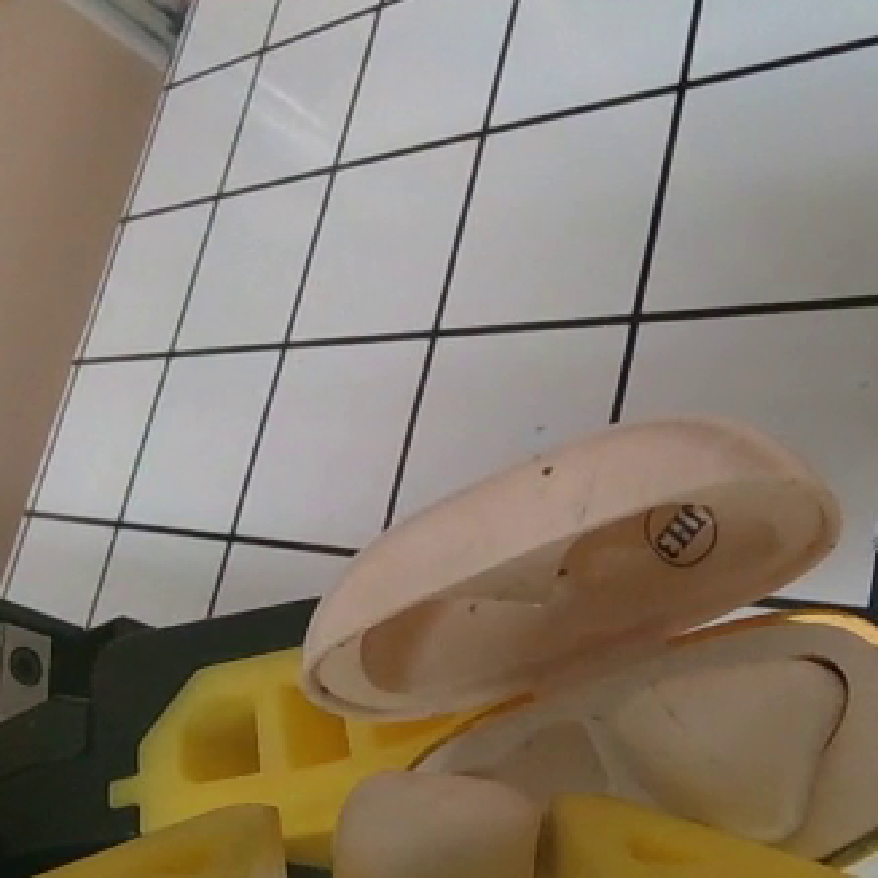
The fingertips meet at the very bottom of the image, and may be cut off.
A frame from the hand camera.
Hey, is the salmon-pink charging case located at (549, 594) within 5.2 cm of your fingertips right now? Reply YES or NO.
YES

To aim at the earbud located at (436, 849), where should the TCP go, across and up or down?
Right: 0.2 cm / up: 0.3 cm

